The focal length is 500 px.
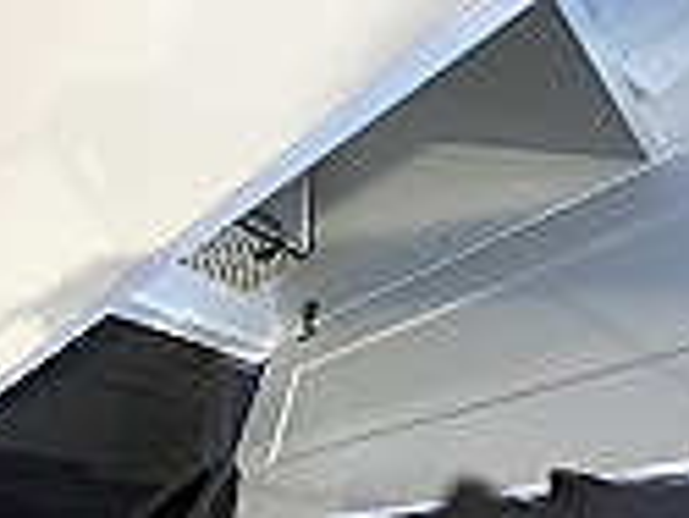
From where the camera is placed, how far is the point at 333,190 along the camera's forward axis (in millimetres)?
1111

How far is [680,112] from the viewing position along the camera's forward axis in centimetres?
65.8

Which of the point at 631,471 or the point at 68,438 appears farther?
the point at 68,438

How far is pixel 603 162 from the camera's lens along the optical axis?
715mm

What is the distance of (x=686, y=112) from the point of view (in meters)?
0.655

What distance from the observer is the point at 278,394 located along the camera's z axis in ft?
2.966

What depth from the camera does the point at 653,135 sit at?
2.207 ft

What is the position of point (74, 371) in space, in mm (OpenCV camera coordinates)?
(-435, 182, 754)

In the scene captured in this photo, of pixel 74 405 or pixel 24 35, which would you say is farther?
pixel 74 405

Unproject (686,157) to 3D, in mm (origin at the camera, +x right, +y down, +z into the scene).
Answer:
(413, -124, 645)

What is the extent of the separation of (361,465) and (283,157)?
0.605 meters

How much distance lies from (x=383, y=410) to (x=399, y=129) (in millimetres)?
590

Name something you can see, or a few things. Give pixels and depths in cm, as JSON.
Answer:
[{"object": "small metal fitting", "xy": [305, 322], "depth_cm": 100.2}]

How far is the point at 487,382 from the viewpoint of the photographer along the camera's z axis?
0.611 m

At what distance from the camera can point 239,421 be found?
97.9 cm

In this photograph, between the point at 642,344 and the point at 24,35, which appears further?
the point at 642,344

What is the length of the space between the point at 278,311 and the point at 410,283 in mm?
342

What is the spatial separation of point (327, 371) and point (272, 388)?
14.3 centimetres
